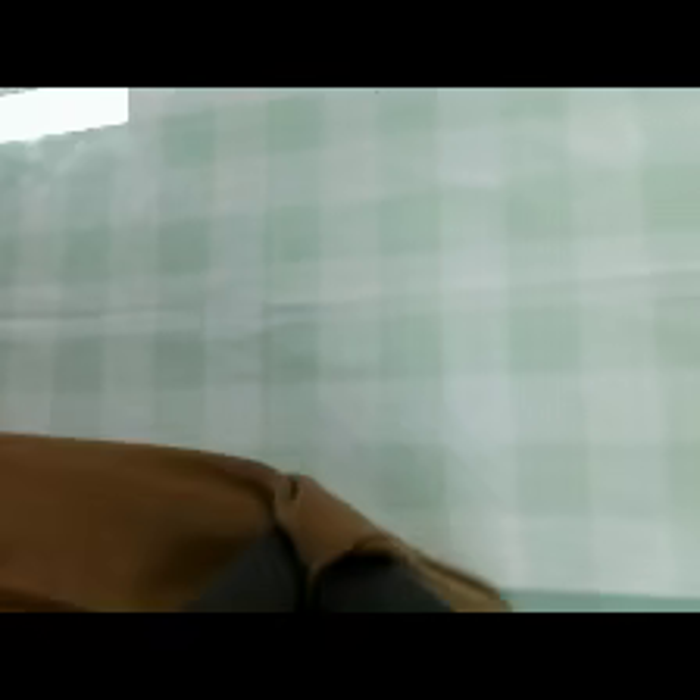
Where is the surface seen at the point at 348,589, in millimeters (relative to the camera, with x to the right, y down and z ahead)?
(9, 40, 143)

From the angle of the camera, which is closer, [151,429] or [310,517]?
[310,517]

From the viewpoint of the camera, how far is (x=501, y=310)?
42.5 centimetres

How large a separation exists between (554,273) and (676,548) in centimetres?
16.5

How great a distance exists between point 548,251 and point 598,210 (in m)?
0.04

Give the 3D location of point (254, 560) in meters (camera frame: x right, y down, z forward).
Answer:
(-0.011, 0.037, 0.155)

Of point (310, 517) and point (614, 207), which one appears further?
point (614, 207)

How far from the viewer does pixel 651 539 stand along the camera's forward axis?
385 mm

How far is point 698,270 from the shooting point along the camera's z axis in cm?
39.9

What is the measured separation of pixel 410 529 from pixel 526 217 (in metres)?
0.20

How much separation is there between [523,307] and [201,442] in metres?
0.22

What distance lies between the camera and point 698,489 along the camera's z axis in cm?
38.3

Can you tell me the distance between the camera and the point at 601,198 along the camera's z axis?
41.5 centimetres

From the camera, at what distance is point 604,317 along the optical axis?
41.0 cm

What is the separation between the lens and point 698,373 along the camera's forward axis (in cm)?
39.4

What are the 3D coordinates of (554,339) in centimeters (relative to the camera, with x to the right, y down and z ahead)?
(14.5, -2.9, 41.5)

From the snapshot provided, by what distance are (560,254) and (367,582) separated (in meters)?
0.33

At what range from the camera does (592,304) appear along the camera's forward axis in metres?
0.41

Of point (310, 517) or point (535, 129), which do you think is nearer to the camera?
point (310, 517)

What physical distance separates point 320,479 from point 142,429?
12.7 centimetres

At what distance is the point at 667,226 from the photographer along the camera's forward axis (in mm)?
404
